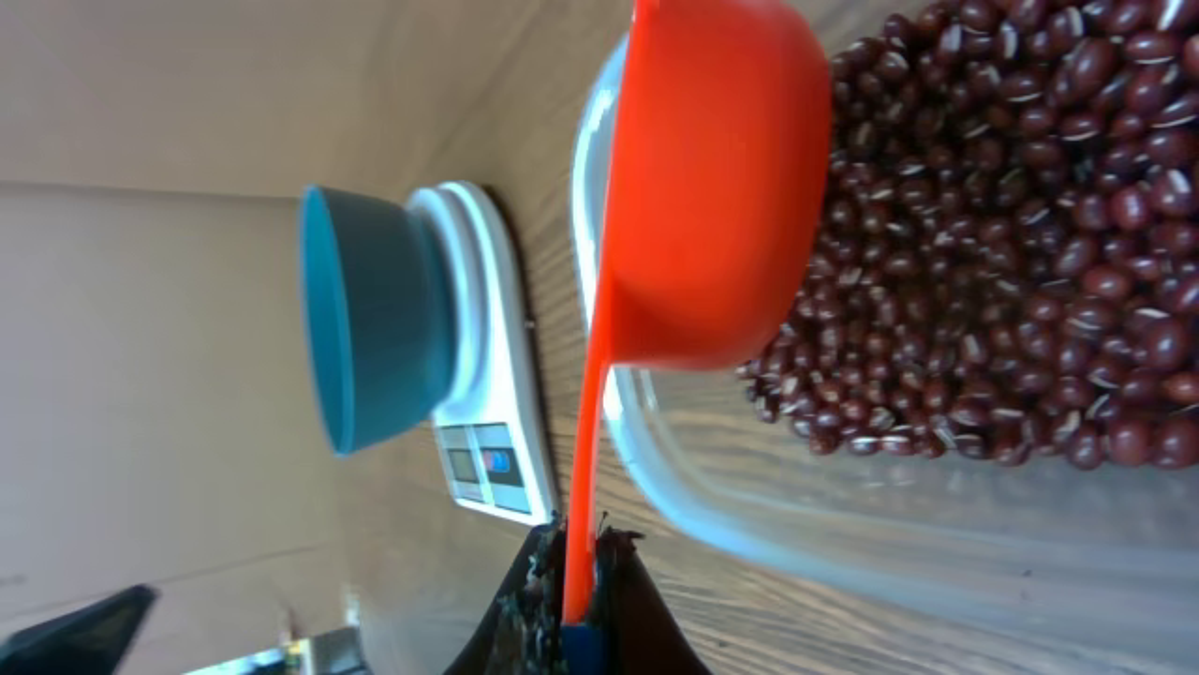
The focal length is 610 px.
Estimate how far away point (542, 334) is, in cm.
34.9
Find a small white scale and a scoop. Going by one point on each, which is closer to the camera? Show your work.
Small white scale: pixel (489, 428), depth ~ 37.5 cm
Scoop: pixel (725, 87), depth ~ 9.3 cm
Depths: 9.3 < 37.5
Answer: scoop
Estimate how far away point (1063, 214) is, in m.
0.113
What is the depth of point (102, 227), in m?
0.920
